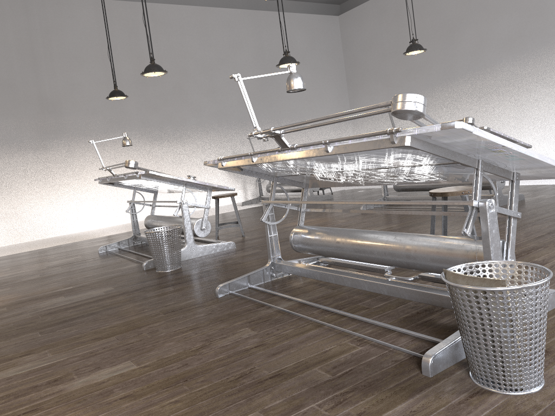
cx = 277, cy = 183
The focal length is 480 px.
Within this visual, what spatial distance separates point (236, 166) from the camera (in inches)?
116

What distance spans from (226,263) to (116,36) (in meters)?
6.81

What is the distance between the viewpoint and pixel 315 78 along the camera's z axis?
1211 cm

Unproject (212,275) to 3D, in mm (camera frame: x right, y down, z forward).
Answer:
(-520, 747, 3851)

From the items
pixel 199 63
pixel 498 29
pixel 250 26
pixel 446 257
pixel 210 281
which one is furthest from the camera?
pixel 250 26

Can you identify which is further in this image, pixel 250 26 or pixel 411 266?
pixel 250 26

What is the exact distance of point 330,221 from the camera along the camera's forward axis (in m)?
5.99

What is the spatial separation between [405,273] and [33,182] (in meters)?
7.44

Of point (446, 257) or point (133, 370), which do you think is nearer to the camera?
point (133, 370)

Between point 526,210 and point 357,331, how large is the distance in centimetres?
342

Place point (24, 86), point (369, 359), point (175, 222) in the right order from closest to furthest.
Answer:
point (369, 359)
point (175, 222)
point (24, 86)

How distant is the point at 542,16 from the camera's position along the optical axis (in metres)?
8.42

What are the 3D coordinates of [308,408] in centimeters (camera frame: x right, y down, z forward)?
(11, 77, 165)

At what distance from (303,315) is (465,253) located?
35.0 inches

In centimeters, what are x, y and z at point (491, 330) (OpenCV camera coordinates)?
(70, 48, 157)

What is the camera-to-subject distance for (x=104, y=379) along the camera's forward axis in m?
2.11

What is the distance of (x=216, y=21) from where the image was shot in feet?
34.8

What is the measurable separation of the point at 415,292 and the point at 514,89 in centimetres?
797

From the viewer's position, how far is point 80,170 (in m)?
8.94

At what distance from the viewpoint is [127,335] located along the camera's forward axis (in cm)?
268

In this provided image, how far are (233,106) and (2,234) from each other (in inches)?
205

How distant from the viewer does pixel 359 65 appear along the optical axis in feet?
40.1

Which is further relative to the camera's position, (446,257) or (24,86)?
(24,86)
